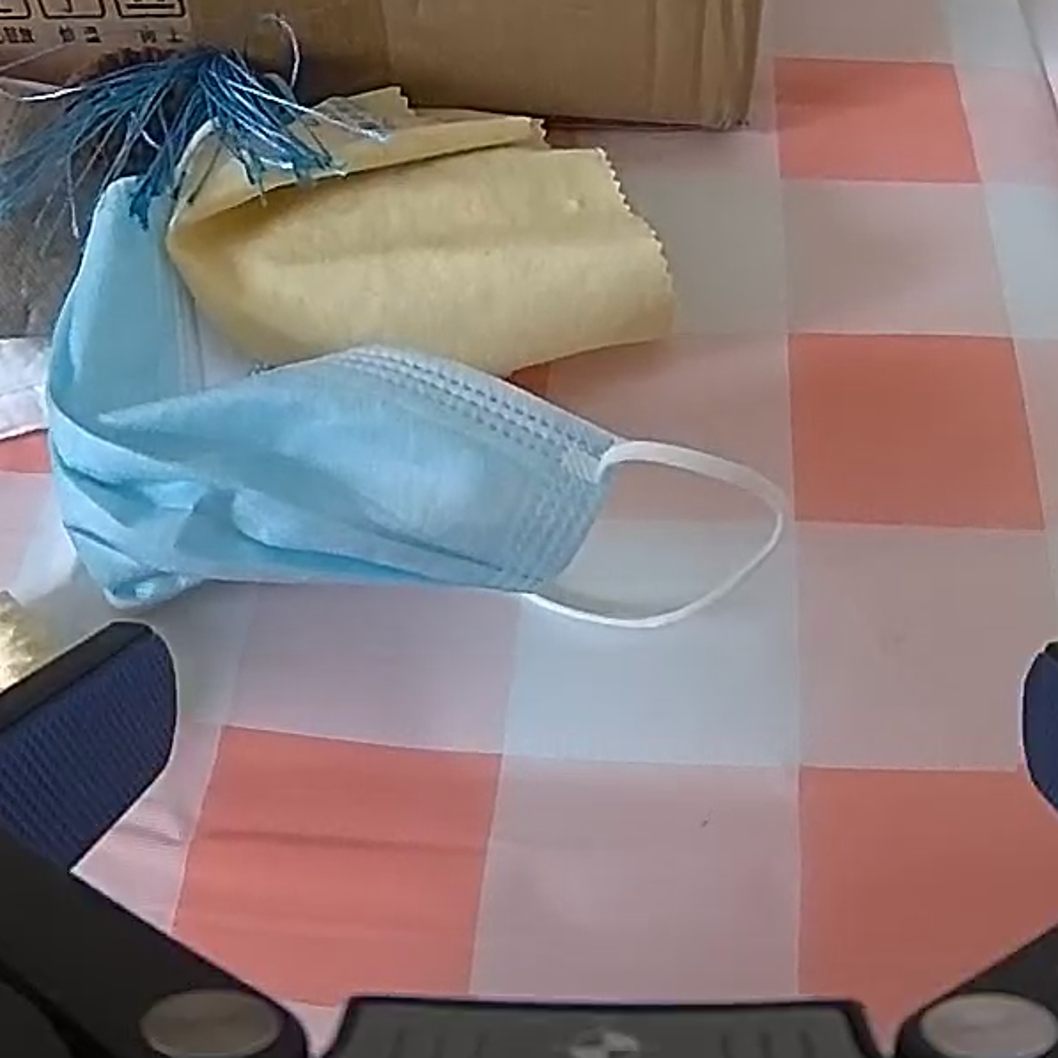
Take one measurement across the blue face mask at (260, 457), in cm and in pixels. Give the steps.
True size: about 12.7 cm
Opposite edges: (50, 360), (623, 625)
Apparent size = sqrt((623 - 50)^2 + (625 - 360)^2) = 631 px
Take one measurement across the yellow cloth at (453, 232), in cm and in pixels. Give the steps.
True size: about 10.6 cm
Opposite edges: (174, 219), (658, 242)
Apparent size = sqrt((658 - 174)^2 + (242 - 219)^2) = 485 px
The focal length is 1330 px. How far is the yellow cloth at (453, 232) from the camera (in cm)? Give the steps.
Distance from the camera = focal length * true size / apparent size = 1330 * 10.6 / 485 = 29.1 cm
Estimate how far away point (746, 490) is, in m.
0.287
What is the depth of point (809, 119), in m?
0.371
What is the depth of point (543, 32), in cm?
34.1
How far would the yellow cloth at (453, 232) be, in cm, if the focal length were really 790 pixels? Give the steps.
Distance from the camera = focal length * true size / apparent size = 790 * 10.6 / 485 = 17.3 cm
